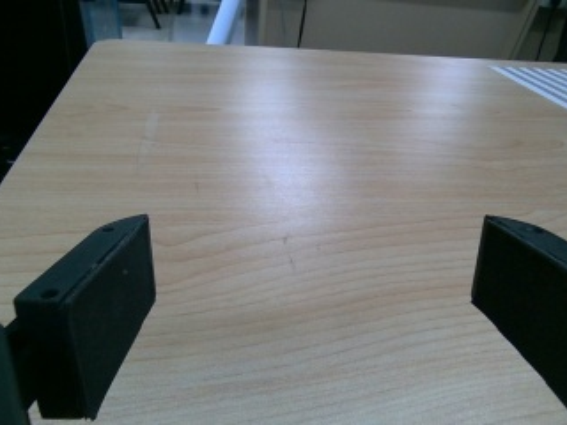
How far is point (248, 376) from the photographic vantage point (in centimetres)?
13.9

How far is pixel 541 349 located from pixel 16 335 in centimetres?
9.6

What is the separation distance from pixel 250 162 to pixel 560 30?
1978mm

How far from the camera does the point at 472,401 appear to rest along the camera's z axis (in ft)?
0.461

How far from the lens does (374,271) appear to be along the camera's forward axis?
0.187 m

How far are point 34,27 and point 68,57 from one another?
0.358 feet

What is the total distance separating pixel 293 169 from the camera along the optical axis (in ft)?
0.832

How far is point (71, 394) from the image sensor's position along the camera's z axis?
64mm

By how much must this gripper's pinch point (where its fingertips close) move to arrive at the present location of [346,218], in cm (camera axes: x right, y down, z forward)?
(2.7, -0.4, 10.4)

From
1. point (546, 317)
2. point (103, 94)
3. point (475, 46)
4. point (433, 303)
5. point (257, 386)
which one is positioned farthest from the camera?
point (475, 46)

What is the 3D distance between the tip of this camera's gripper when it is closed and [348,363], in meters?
0.063

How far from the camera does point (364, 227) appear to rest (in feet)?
0.700

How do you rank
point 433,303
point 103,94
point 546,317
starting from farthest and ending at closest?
point 103,94 > point 433,303 > point 546,317

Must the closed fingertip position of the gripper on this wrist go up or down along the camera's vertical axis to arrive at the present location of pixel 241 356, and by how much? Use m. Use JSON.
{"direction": "down", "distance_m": 0.047}

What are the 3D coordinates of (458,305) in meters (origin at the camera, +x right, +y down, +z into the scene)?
(0.080, 0.042, 0.175)

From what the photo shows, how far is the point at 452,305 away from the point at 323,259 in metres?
0.062

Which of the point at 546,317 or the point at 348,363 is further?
the point at 348,363

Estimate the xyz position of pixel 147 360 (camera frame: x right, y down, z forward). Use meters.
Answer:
(-0.050, 0.054, 0.140)

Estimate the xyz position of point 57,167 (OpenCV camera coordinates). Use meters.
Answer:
(-0.135, -0.027, 0.228)

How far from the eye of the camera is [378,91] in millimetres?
389

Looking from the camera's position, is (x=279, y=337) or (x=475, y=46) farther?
(x=475, y=46)

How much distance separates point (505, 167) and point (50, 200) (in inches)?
11.98

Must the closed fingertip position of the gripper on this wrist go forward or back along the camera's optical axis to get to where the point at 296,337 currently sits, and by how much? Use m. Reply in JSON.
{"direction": "forward", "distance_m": 0.040}

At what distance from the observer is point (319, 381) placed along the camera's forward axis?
140 millimetres

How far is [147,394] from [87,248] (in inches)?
2.98

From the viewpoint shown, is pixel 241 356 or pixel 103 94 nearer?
pixel 241 356

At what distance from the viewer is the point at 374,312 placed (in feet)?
0.549
